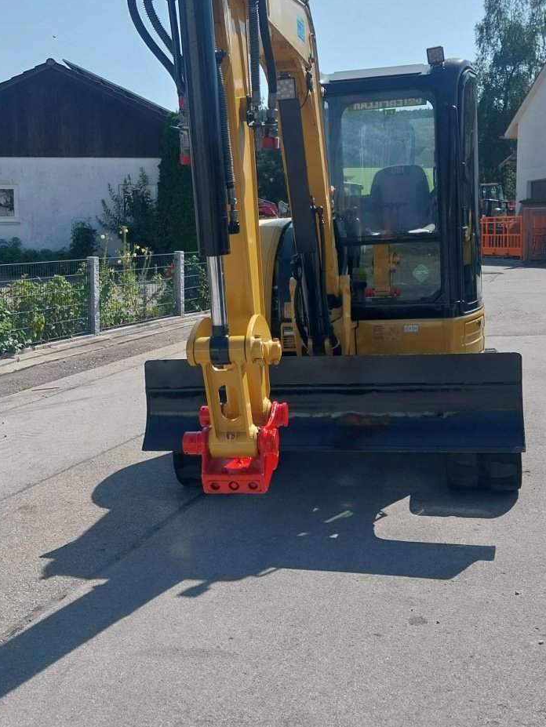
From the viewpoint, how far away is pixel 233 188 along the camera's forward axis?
4.56 metres

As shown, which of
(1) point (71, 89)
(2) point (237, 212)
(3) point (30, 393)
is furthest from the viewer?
(1) point (71, 89)

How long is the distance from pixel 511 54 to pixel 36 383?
46.7 meters

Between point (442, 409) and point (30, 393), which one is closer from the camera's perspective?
point (442, 409)

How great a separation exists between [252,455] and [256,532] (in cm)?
109

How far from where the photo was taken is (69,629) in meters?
4.30

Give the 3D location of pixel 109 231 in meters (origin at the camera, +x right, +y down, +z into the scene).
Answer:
(-4.43, -3.57, 26.05)

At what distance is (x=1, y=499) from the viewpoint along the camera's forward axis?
6.34 m

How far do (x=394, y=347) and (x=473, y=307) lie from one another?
699 mm

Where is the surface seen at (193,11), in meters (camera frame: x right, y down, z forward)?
(-0.37, -1.62, 4.38)

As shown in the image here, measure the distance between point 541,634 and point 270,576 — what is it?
4.43ft

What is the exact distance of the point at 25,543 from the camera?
5461mm

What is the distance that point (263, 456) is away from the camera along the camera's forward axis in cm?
471

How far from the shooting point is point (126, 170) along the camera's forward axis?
26.3 m

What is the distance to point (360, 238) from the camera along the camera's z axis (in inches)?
266

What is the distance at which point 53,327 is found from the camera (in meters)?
13.8

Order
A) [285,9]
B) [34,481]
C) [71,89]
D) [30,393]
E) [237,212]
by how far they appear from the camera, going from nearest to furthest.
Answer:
[237,212]
[285,9]
[34,481]
[30,393]
[71,89]

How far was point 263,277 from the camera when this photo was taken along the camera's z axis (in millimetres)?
6287

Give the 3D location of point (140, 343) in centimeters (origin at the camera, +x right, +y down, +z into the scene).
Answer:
(-197, -29, 1433)

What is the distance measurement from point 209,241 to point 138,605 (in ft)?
5.65

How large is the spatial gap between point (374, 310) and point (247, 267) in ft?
6.90

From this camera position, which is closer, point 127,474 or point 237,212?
point 237,212

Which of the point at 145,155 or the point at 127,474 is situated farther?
the point at 145,155
